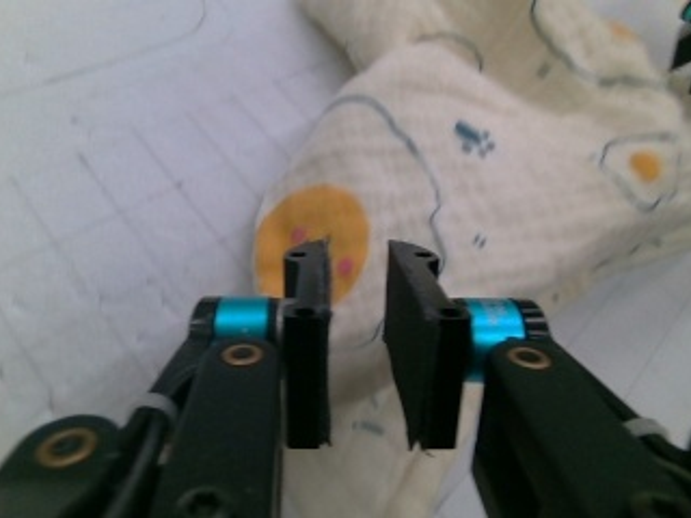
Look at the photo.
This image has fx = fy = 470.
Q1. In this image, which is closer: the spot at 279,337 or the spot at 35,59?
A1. spot at 279,337

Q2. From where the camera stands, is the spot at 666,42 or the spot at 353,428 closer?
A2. spot at 353,428

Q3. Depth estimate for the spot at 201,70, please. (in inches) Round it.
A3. 7

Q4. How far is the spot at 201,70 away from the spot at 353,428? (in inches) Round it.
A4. 5

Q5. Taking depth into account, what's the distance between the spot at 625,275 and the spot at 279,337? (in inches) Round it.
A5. 7

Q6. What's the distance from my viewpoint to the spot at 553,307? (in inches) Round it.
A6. 7

